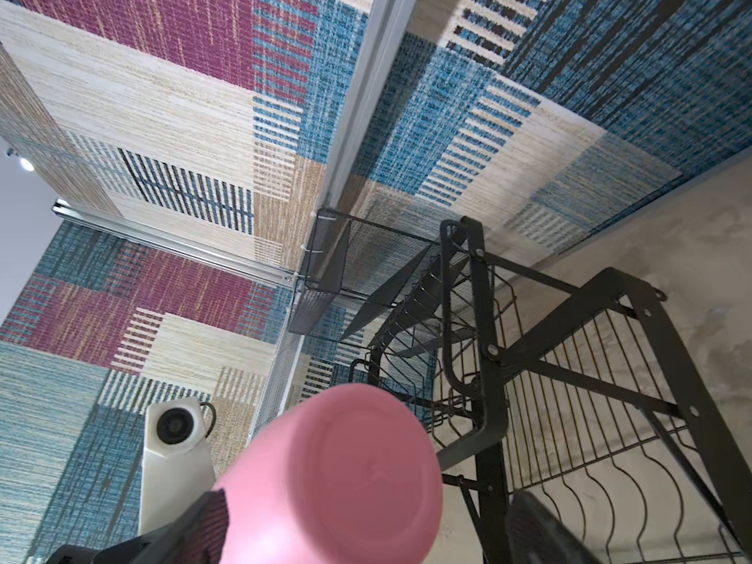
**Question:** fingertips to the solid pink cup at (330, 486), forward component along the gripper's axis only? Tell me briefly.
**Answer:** About 1.2 cm along the axis.

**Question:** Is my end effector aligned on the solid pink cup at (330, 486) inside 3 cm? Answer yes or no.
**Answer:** yes

